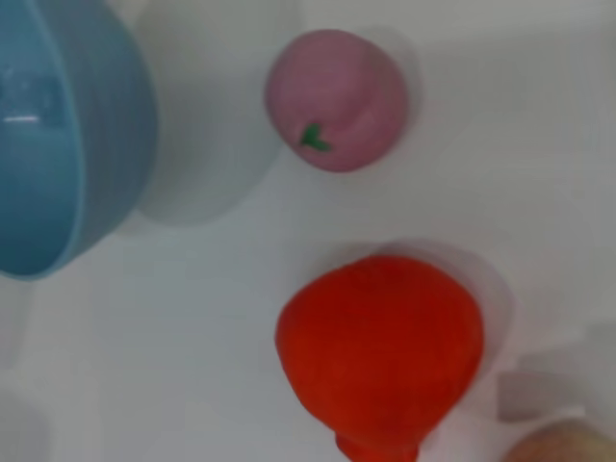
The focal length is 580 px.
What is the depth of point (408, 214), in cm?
26.9
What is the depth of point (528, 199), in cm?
24.1
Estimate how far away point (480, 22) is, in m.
0.26
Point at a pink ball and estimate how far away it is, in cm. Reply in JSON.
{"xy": [337, 95], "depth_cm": 24.1}
